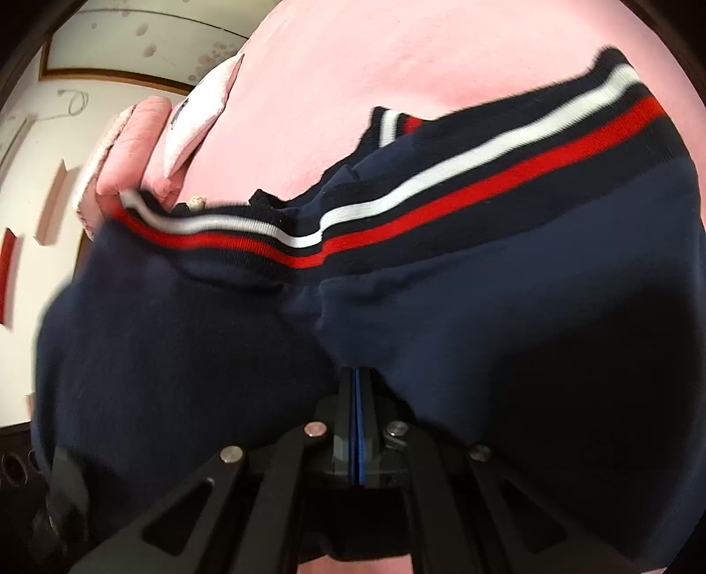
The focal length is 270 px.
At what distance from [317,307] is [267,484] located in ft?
0.317

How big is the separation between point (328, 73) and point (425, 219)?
0.612ft

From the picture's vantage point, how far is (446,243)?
0.098 metres

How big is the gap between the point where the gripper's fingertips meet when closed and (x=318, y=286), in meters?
0.050

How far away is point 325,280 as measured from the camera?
0.135 meters

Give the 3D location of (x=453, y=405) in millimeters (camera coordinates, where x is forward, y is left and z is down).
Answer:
(94, -38, 39)

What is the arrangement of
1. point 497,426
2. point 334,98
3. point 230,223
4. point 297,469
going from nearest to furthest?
point 297,469, point 497,426, point 230,223, point 334,98

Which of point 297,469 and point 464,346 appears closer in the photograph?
point 297,469

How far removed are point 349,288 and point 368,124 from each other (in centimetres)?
10.0

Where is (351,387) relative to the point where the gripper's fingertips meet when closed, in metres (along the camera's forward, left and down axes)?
(-0.024, 0.002, -0.003)

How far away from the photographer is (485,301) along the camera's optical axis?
0.090 meters

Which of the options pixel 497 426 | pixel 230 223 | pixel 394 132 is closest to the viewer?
pixel 497 426

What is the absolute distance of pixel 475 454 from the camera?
6.7 cm

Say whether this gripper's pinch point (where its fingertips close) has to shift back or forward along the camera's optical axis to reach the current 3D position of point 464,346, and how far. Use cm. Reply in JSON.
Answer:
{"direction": "back", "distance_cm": 3.5}

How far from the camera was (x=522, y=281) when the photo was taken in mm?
81

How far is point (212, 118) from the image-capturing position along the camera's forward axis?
0.561 metres

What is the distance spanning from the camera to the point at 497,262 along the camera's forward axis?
0.287 feet

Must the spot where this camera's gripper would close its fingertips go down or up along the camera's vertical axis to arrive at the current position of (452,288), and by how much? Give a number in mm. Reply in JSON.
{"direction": "up", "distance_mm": 42}

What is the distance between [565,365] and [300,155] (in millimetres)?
210

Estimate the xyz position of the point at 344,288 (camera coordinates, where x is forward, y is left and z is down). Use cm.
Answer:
(12.6, 0.4, -0.7)

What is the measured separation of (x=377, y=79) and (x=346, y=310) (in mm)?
150

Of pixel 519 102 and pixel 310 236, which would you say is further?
pixel 310 236

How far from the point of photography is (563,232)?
7.0cm

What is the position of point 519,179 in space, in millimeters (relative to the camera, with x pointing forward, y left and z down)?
(78, -60, -45)

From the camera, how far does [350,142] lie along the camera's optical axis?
144mm

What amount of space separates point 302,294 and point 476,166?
0.350ft
